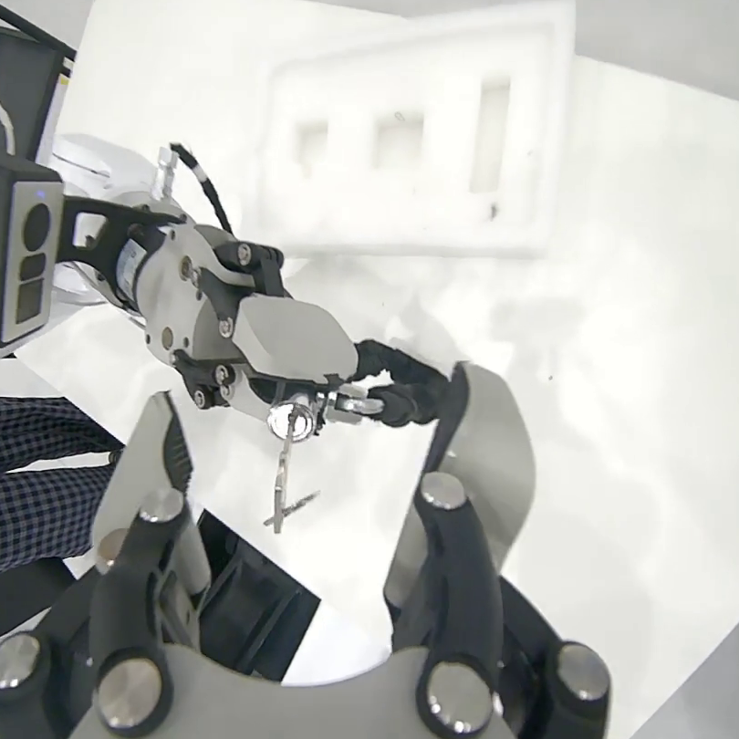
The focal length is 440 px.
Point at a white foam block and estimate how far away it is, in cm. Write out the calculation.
Position in the image: (414, 135)
Edge pixels: (409, 251), (410, 21)
Apparent size = √((410 - 409)² + (251 - 21)²) = 230 px
Real size ≈ 21.9 cm
Distance from the camera = focal length × real size / apparent size = 440 × 21.9 / 230 = 41.9 cm
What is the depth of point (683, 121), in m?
0.333
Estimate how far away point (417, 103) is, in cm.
40.0
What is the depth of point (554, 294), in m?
0.389
